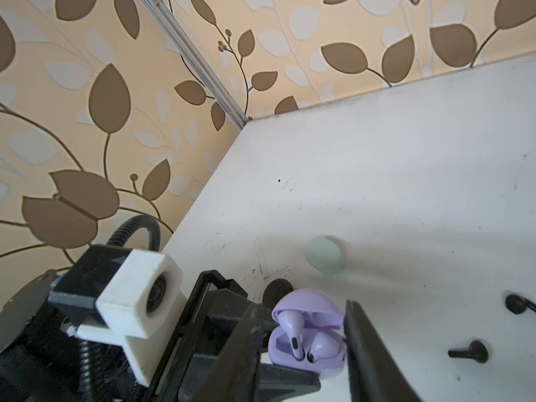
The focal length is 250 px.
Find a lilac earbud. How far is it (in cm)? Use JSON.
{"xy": [325, 346], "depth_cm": 14.6}
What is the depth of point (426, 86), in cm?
51.2
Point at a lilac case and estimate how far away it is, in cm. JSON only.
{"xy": [322, 312], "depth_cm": 15.3}
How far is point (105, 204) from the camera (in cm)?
56.4
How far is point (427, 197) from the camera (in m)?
0.35
